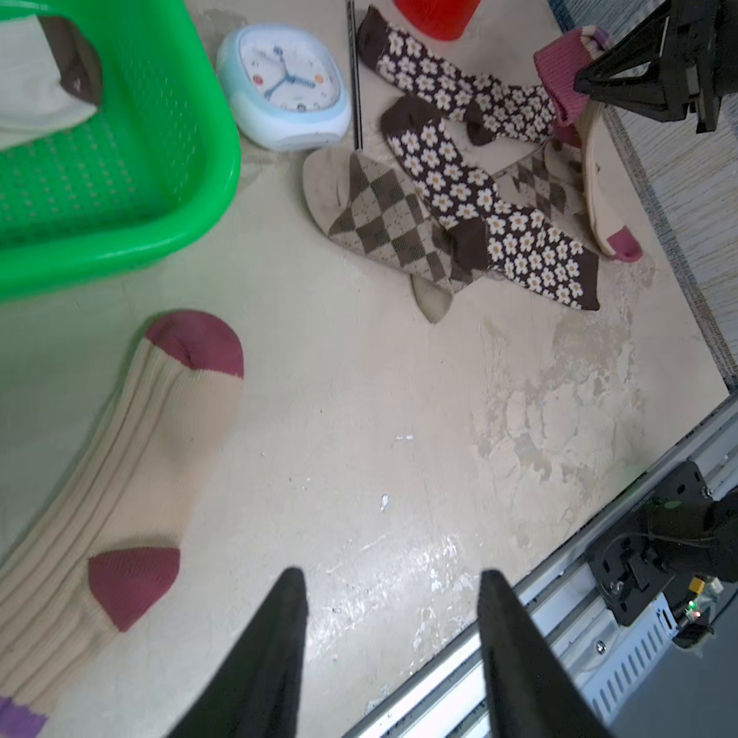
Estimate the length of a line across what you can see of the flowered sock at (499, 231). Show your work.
Physical size ≈ 28.2 cm
Edge pixels: (380, 122), (583, 309)
Size in pixels = √((583 − 380)² + (309 − 122)²) = 276 px
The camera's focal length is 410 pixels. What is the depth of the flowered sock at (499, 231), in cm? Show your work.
Distance = focal length × physical size ÷ size in pixels = 410 × 28.2 ÷ 276 = 41.9 cm
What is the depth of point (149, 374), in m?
0.267
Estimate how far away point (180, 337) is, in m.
0.276
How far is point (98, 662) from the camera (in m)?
0.224
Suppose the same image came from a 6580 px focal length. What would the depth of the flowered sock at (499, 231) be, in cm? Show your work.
Distance = focal length × physical size ÷ size in pixels = 6580 × 28.2 ÷ 276 = 672.3 cm
